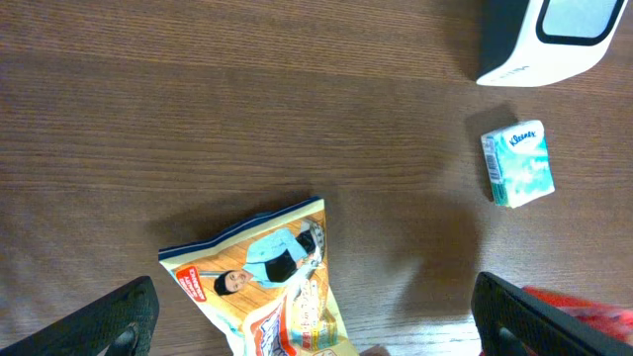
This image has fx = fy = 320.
[request] Along the viewing direction, how far away is the small green tissue pack, in meters?
[reply] 0.304
[request] How far is the small green tissue pack laterally from where the fingertips are, in meters?
[reply] right: 0.190
